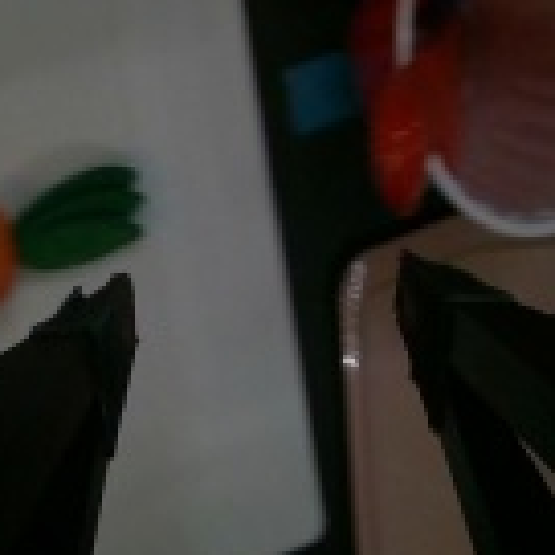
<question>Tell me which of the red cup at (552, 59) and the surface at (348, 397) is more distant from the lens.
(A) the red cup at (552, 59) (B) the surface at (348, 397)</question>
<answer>B</answer>
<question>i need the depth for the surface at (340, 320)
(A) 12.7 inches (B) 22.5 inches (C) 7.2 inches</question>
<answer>A</answer>
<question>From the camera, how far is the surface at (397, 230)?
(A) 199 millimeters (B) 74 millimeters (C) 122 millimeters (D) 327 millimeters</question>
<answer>D</answer>
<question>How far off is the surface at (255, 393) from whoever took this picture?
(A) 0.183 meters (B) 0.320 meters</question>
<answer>B</answer>
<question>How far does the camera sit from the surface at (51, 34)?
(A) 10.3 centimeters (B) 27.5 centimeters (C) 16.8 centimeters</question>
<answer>B</answer>
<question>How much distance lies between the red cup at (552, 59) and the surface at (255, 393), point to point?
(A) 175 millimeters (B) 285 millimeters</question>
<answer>A</answer>
